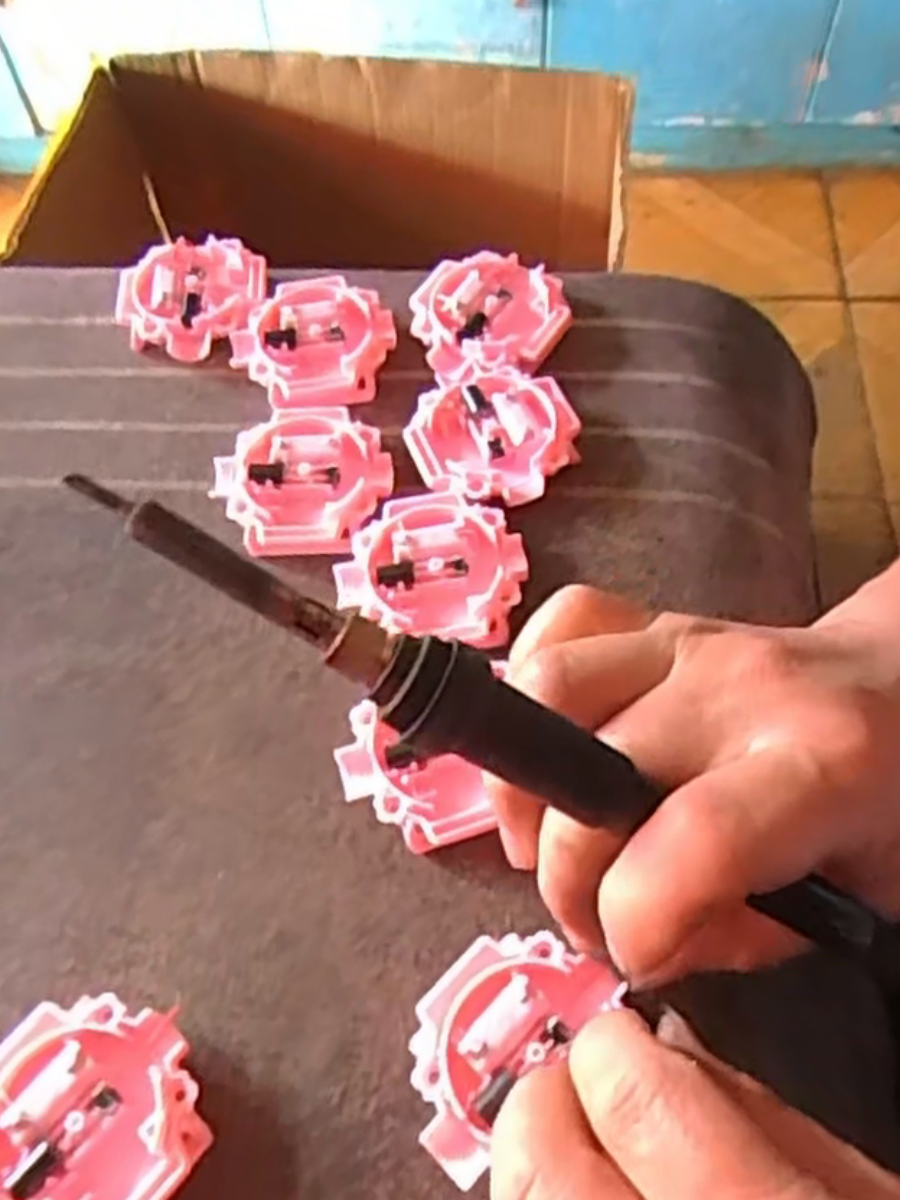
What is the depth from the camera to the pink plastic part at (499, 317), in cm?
36.5
